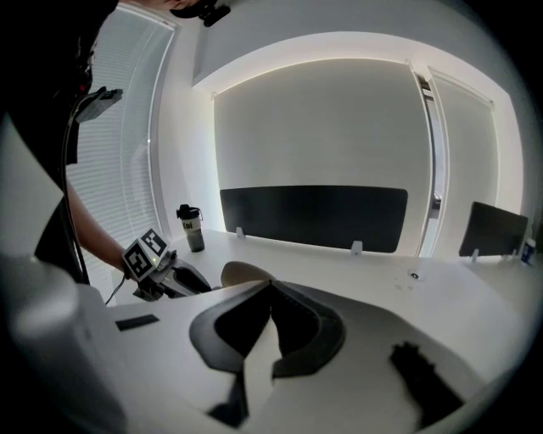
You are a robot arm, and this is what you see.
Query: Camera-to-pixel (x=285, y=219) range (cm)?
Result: 52.1 cm.
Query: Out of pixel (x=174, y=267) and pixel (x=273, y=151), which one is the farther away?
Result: Pixel (x=273, y=151).
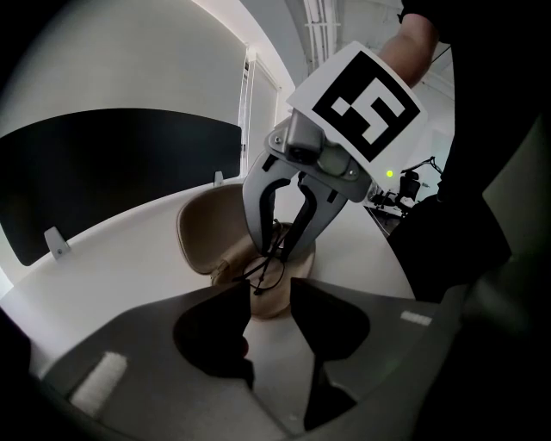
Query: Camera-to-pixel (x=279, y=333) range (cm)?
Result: 9.5 cm.
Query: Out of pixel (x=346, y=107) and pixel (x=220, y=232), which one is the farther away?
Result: Pixel (x=220, y=232).
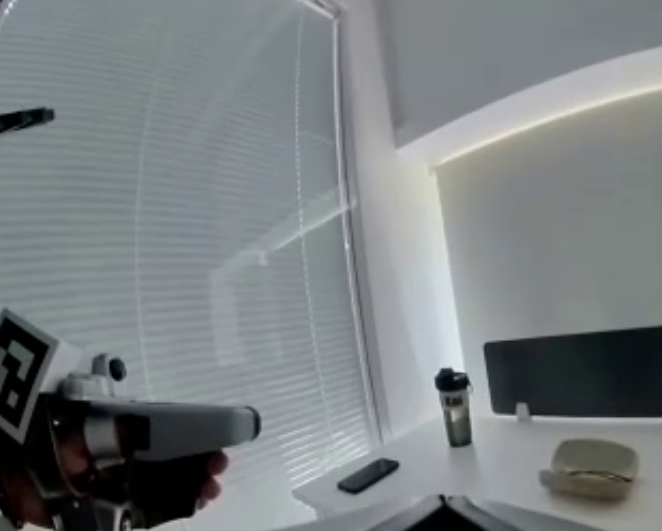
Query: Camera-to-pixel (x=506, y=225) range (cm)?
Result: 103.4 cm.
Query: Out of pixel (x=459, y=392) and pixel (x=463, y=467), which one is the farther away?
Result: Pixel (x=459, y=392).
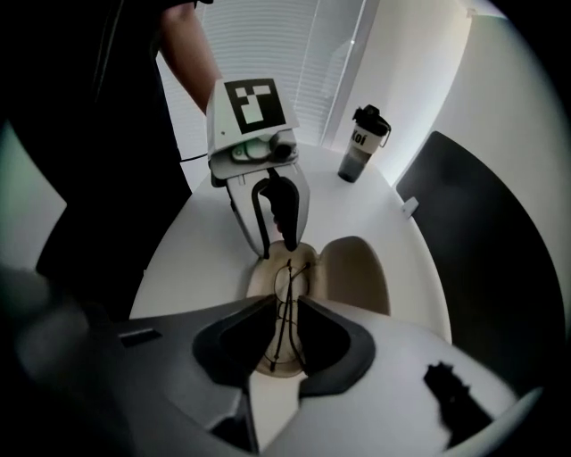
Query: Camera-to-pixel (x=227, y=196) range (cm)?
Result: 27.3 cm.
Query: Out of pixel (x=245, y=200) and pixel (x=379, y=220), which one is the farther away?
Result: Pixel (x=379, y=220).
